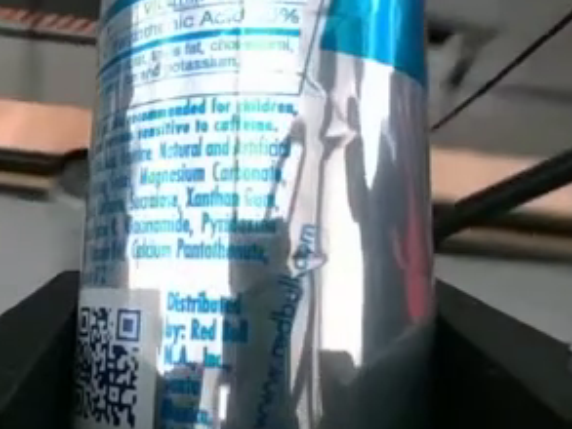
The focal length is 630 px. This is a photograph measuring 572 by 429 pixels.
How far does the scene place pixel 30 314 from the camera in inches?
3.37

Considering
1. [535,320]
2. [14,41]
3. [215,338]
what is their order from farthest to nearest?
1. [14,41]
2. [535,320]
3. [215,338]

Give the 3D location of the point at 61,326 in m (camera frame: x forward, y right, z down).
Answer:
(0.085, -0.031, 0.016)

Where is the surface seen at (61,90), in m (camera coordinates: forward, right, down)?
(2.117, -0.788, -0.436)

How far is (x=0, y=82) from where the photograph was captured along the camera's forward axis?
6.871 feet

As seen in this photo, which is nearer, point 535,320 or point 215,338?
point 215,338

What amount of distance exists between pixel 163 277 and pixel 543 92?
2626 mm

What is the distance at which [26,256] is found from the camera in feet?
1.823

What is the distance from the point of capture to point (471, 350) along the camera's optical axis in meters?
0.087

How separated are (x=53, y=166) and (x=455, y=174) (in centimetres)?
44.0

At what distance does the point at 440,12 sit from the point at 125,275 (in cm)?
88.9

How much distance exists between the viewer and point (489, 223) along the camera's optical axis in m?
0.682

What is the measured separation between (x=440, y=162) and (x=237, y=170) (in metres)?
0.696

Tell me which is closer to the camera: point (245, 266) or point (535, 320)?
point (245, 266)

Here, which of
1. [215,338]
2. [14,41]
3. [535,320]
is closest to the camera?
[215,338]

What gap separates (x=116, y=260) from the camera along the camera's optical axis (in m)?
0.081

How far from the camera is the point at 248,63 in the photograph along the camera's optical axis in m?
0.080

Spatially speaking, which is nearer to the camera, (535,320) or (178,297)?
(178,297)

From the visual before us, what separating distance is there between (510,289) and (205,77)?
600 millimetres

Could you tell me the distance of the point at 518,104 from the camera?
7.911 feet

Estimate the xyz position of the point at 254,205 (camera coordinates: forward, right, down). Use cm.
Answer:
(7.8, -0.4, -0.1)

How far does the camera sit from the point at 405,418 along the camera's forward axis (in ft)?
0.265
